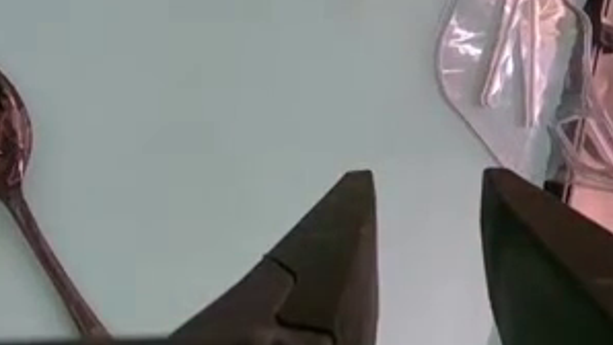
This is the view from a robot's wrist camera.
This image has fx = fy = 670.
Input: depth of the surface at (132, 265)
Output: 27.4cm, roughly.
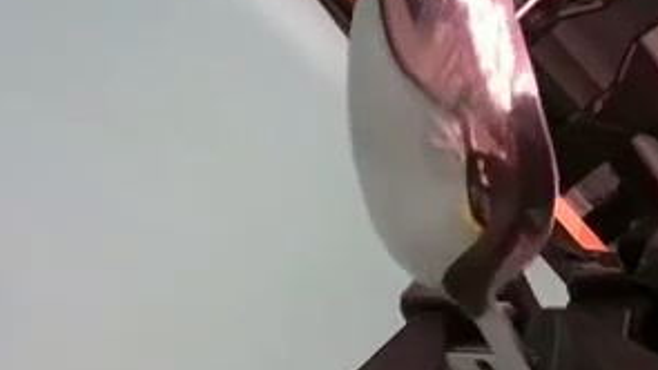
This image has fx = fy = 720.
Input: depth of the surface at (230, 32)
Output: 49.1cm, roughly.
